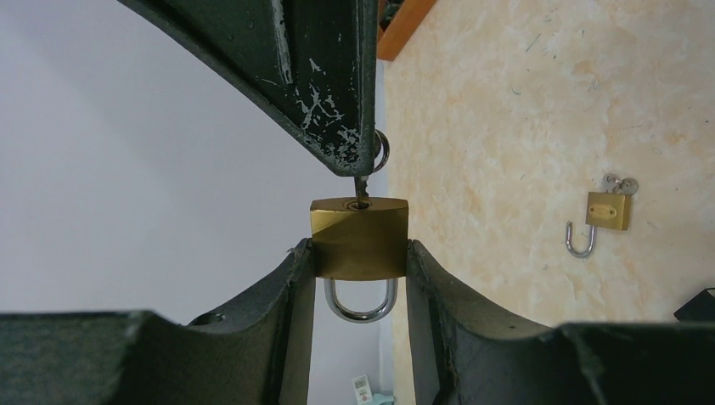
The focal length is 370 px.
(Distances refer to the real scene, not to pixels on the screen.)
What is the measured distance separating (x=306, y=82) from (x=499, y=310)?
0.075m

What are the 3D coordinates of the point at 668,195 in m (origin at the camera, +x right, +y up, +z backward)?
(0.249, 0.005, -0.287)

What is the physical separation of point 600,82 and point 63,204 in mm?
727

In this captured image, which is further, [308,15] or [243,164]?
[243,164]

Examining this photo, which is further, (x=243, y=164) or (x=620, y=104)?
(x=243, y=164)

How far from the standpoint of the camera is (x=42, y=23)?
1.870 ft

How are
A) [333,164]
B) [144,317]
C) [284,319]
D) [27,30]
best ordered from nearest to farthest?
[144,317]
[284,319]
[333,164]
[27,30]

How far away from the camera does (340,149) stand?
0.366ft

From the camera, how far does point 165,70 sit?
0.631 m

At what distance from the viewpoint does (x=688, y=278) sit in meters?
0.274

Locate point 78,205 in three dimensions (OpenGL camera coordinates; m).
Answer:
(-0.435, -0.004, -0.571)

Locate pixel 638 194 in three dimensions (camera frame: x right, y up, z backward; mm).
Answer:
(241, 7, -307)

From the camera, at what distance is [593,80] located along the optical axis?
0.346 meters

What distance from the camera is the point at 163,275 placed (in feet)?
1.993

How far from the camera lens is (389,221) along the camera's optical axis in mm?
133

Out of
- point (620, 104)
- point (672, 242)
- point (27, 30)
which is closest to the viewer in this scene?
point (672, 242)

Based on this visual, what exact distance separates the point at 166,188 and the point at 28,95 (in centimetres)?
23.2

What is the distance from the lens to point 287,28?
91 millimetres

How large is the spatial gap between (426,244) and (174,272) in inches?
16.65

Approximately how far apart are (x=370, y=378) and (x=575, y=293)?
0.493m

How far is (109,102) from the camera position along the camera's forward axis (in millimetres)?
597

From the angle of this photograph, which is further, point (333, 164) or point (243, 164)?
point (243, 164)

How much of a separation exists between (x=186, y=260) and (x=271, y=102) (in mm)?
597
